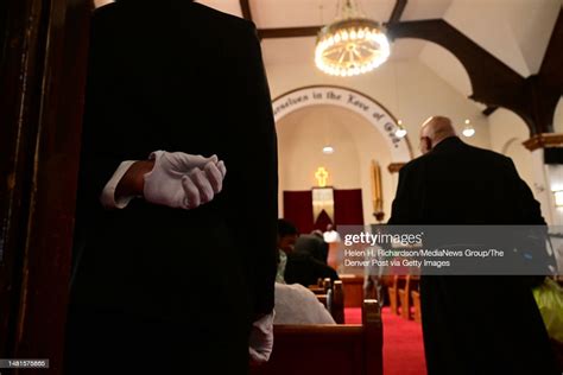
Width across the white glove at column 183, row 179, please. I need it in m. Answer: Approximately 0.095 m.
